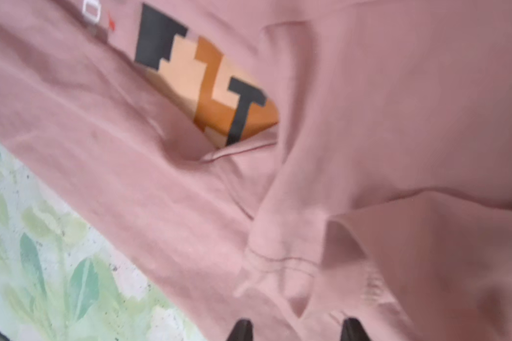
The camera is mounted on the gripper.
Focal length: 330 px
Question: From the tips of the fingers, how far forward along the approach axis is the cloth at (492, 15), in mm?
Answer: 52 millimetres

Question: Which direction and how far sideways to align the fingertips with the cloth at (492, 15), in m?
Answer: right: 0.066 metres

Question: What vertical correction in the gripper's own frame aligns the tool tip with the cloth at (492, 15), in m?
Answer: up: 0.076 metres

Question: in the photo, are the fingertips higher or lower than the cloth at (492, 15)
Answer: lower

